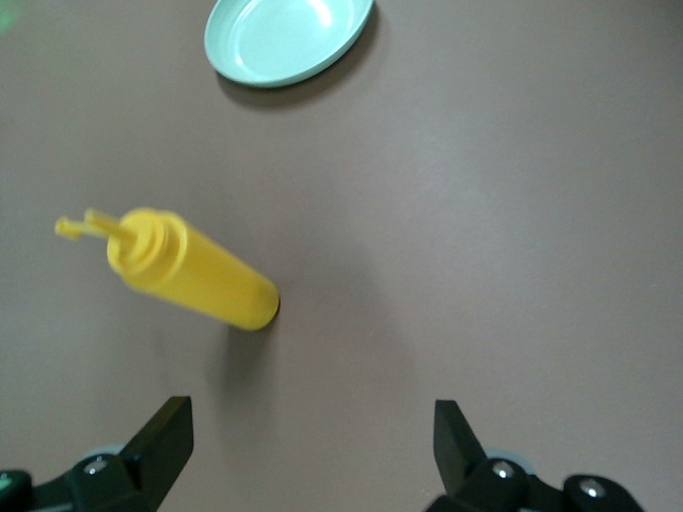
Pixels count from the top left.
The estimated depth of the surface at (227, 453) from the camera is 323 mm.
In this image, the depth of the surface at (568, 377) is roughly 276 mm.
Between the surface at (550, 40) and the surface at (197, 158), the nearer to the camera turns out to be the surface at (550, 40).
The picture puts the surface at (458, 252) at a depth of 327 mm.
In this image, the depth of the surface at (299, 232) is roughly 375 mm.
